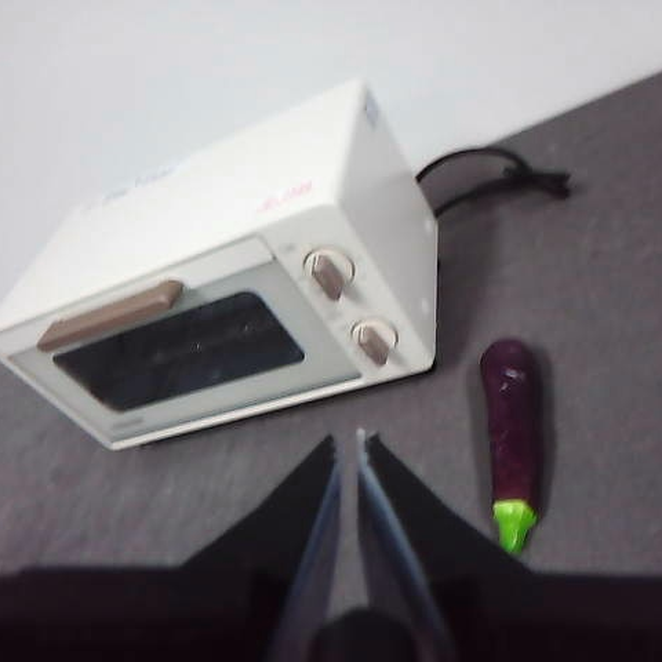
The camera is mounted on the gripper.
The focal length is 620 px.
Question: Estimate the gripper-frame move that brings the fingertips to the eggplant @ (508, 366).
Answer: 11.3 centimeters right, 11.9 centimeters down and 30.1 centimeters forward

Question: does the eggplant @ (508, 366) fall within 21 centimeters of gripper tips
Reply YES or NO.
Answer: NO

